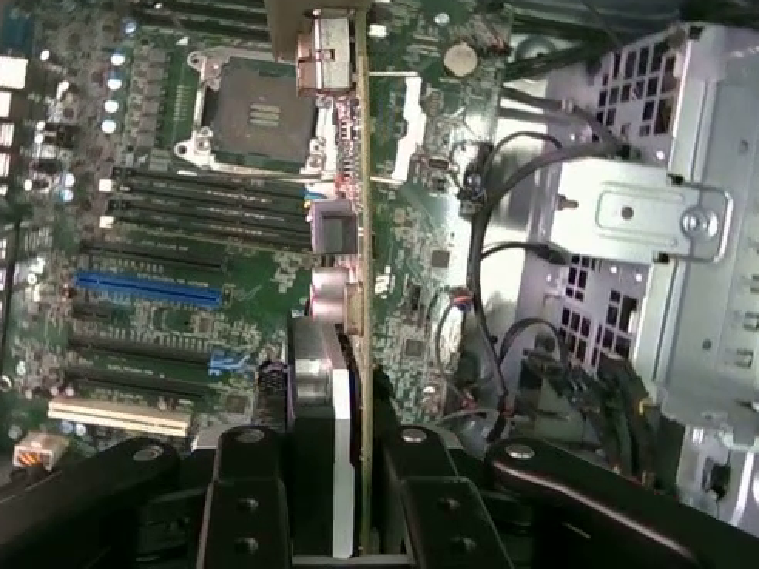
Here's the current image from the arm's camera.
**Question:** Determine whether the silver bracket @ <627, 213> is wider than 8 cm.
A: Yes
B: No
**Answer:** B

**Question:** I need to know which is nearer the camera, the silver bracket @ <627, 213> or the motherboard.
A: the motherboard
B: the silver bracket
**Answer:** B

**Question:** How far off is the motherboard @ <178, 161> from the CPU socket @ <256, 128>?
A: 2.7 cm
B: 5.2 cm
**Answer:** B

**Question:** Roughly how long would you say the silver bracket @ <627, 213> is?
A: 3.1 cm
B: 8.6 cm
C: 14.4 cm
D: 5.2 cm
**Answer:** B

